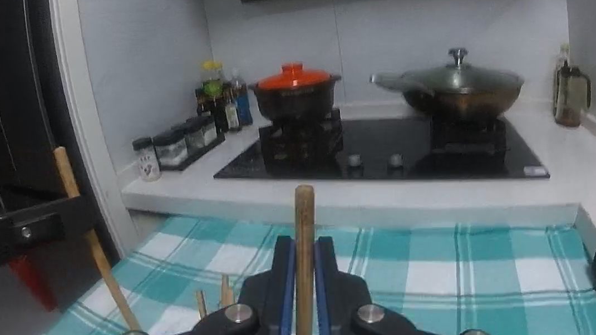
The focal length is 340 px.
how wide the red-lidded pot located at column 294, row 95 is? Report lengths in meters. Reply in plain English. The physical width of the red-lidded pot located at column 294, row 95 comes out to 0.200 m.
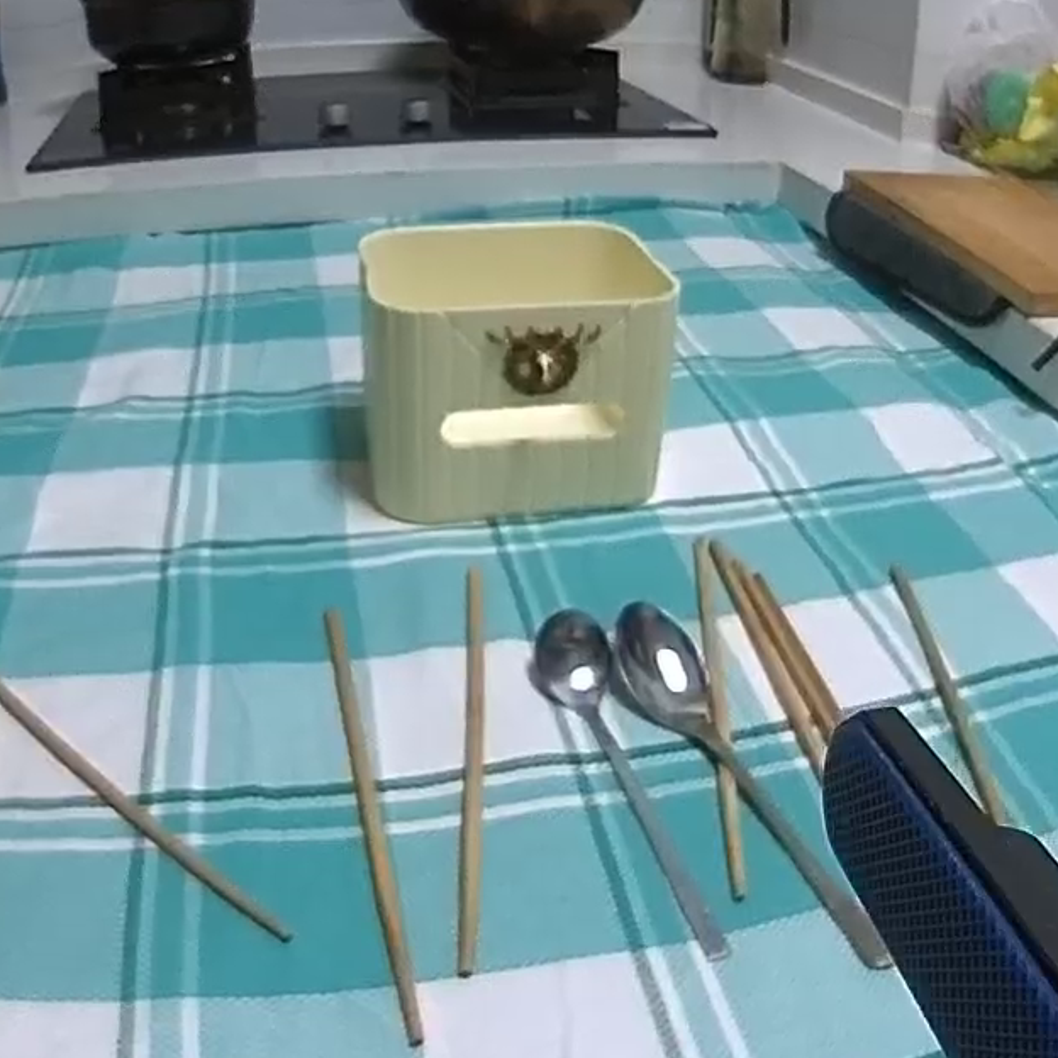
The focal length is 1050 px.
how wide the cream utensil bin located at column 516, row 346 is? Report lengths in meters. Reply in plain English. The physical width of the cream utensil bin located at column 516, row 346 comes out to 0.159 m.
